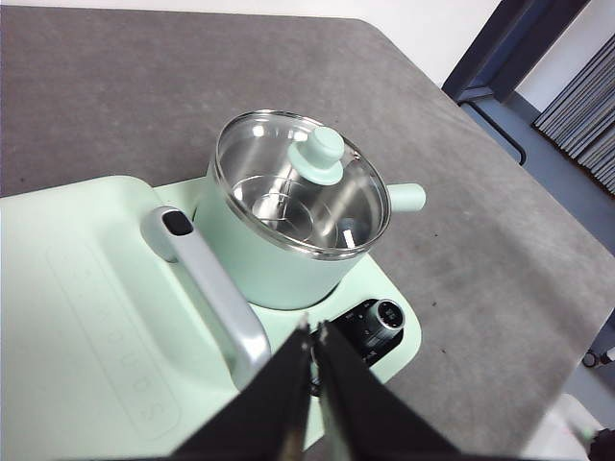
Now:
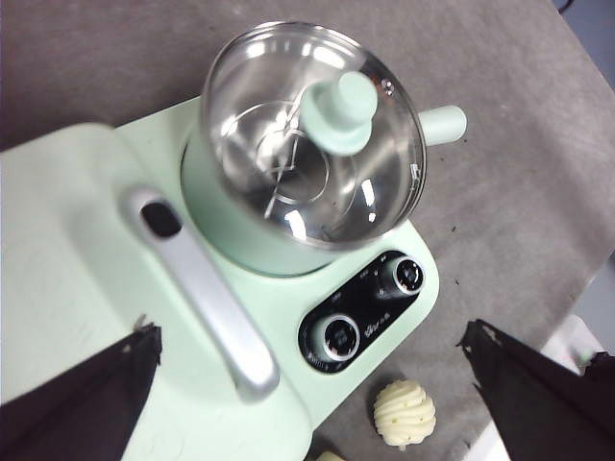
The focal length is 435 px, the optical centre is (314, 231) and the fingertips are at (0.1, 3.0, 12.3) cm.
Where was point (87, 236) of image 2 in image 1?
[115, 245]
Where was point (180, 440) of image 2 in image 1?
[178, 410]
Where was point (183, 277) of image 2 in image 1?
[190, 262]
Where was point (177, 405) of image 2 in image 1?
[178, 383]
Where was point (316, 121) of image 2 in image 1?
[301, 161]
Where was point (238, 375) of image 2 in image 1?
[235, 346]
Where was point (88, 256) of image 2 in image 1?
[114, 259]
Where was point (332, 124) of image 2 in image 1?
[313, 164]
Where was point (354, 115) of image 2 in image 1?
[327, 151]
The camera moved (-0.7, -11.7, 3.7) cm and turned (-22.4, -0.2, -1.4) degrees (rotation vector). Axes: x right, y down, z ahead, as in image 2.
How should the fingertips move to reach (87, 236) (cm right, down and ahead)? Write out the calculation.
In image 1: (115, 245)
Lens distortion: small
With the camera's turn undone = (115, 245) rotated by (22.4, 0.2, 1.4) degrees = (105, 63)
Shift in y = 63 - 236 = -173 px
Pixels from centre = 63 - 231 = -168 px
Depth = (focal length * move down - pixels from centre * move ahead) / shift = (435 * (-11.7) - (-168) * 3.7) / (-173) = (-5089.5 - (-621.6)) / (-173) = -4467.9 / (-173) = 25.8 cm
Right of the camera ≈ -13.3 cm
Down from the camera ≈ 0.3 cm
Offset = (right, down, depth) - fingertips = (-13.3, 0.3, 25.8) - (0.1, 3.0, 12.3) = (-13.4, -2.7, 13.5) cm
Is that point where the fingertips would close? no
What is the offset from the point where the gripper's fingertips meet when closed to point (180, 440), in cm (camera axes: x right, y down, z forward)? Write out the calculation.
In image 1: (178, 410)
Lens distortion: small
With the camera's turn undone = (178, 410) rotated by (22.4, 0.2, 1.4) degrees = (188, 228)
Shift in y = 228 - 440 = -212 px
Pixels from centre = 228 - 231 = -3 px
Depth = (focal length * move down - pixels from centre * move ahead) / shift = (435 * (-11.7) - (-3) * 3.7) / (-212) = (-5089.5 - (-11.1)) / (-212) = -5078.4 / (-212) = 24.0 cm
Right of the camera = (x - centre x) * depth / focal length = (180 - 314) * 24.0 / 435 = -7.4 cm
Down from the camera = (y - centre y) * depth / focal length = (440 - 231) * 24.0 / 435 = 11.5 cm
Offset = (right, down, depth) - fingertips = (-7.4, 11.5, 24.0) - (0.1, 3.0, 12.3) = (-7.5, 8.5, 11.7) cm
Is that point where the fingertips would close? no
